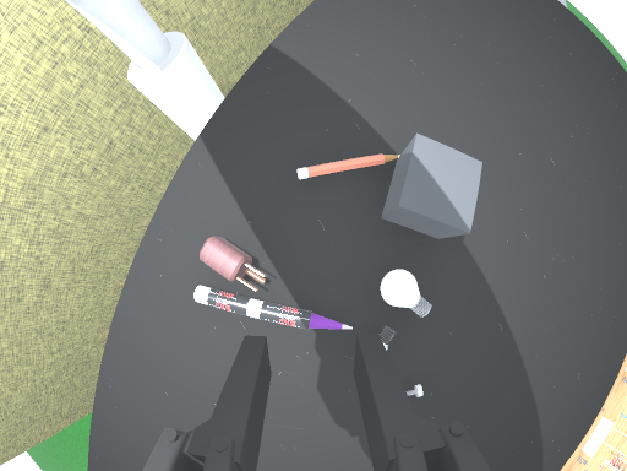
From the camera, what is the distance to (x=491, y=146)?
0.22 metres

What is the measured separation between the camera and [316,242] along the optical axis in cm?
21.9

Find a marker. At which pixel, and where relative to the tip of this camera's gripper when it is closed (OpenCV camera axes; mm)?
(263, 309), offset (-39, 5, 93)

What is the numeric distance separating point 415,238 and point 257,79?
222mm

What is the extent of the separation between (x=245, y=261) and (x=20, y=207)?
1.346 ft

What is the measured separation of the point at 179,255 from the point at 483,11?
0.53 metres

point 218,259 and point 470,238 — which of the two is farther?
point 470,238

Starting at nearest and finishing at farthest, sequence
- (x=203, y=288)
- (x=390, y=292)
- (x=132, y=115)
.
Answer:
(x=390, y=292), (x=203, y=288), (x=132, y=115)

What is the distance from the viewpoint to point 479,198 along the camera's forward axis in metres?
0.21

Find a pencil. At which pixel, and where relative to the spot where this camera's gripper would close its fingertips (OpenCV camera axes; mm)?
[344, 164], offset (27, -114, 106)

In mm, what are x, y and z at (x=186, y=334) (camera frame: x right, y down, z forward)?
(-121, 94, 217)

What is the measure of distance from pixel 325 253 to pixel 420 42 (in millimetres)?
270

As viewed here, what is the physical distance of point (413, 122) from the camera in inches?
8.82

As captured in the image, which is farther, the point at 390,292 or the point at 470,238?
the point at 470,238

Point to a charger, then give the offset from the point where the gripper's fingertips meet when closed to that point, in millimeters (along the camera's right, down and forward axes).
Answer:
(229, 261), offset (-62, -35, 80)

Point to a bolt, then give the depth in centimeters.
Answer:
[415, 391], 19.6 centimeters

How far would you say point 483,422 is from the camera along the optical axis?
0.20 metres

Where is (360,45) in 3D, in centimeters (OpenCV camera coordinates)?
(5.2, -21.0, 23.4)

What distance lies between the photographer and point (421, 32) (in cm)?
23.3

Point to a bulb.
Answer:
[403, 292]

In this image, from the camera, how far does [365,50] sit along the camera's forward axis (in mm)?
233

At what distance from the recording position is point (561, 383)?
190mm

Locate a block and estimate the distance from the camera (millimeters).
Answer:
(434,189), 162 millimeters
